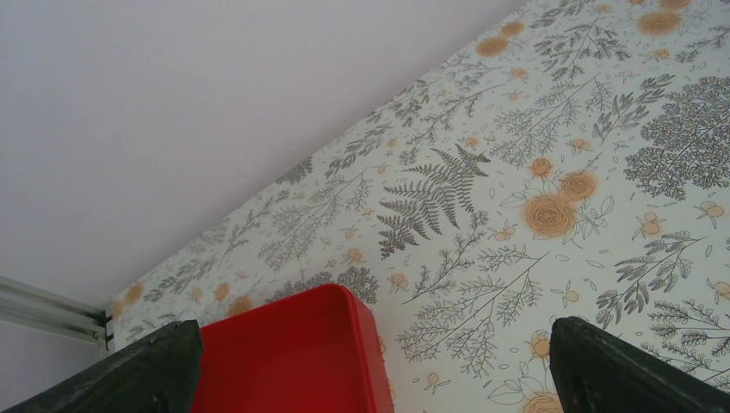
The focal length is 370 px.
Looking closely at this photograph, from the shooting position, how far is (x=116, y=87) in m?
0.365

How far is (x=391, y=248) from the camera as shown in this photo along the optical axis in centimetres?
38.2

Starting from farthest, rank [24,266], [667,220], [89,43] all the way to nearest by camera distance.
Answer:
[24,266]
[89,43]
[667,220]

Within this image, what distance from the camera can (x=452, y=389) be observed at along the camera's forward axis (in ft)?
0.965

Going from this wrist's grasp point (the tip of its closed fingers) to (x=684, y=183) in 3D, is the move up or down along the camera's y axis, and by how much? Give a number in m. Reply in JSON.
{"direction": "up", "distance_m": 0.053}

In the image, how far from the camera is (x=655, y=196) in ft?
1.045

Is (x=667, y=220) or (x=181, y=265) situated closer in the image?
(x=667, y=220)

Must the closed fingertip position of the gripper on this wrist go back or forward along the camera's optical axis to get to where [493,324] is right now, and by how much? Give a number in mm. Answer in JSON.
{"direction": "forward", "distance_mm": 214}

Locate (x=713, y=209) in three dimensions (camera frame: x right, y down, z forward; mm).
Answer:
(280, 3, 298)

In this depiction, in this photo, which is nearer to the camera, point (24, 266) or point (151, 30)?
point (151, 30)

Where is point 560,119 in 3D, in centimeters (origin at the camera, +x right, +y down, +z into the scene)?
(20.7, -9.2, 39.4)

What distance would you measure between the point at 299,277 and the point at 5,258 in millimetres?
327

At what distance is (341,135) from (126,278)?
346mm

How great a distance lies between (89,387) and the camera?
0.060 metres

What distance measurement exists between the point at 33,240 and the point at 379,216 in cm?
38.6

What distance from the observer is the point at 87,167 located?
39.4 cm

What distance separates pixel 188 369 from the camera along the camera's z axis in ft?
0.290

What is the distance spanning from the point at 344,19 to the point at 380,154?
0.161 meters

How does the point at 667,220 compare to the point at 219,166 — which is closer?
the point at 667,220

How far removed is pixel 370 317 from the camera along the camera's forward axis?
1.108 feet

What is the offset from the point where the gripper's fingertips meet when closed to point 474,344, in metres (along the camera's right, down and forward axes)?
(0.087, 0.080, 0.211)

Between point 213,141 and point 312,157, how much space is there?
124mm

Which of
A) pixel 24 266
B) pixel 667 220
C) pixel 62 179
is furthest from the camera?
pixel 24 266

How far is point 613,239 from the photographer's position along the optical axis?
0.312m

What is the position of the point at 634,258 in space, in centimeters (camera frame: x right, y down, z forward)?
(21.7, 4.3, 29.9)

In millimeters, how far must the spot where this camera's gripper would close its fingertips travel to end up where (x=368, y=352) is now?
213

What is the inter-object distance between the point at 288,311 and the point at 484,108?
314mm
